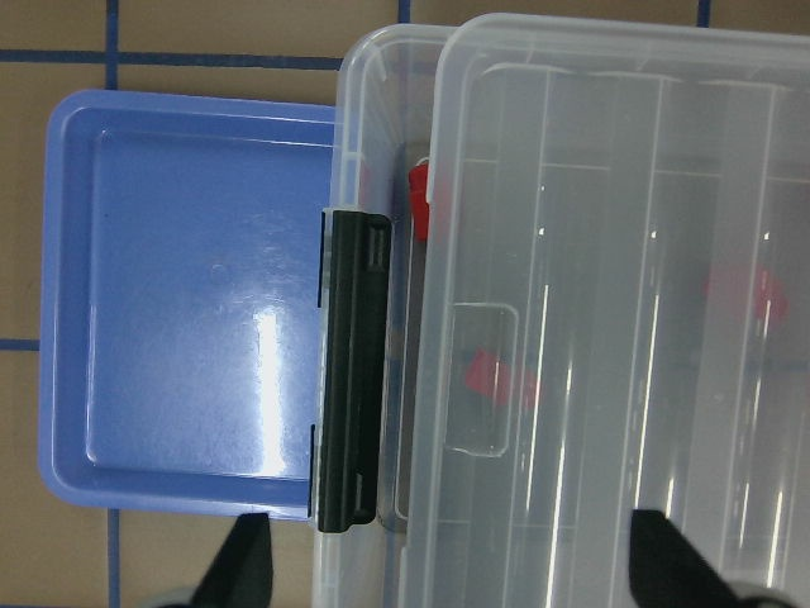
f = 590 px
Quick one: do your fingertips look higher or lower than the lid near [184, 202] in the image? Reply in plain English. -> In the image, the fingertips appear lower than the lid near [184, 202].
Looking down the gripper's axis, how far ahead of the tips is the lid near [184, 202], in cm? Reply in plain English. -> Approx. 34 centimetres.
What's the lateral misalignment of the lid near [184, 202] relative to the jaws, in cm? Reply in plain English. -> About 20 centimetres to the left.
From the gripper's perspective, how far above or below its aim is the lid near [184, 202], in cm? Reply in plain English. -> Shift 11 centimetres up to line up.
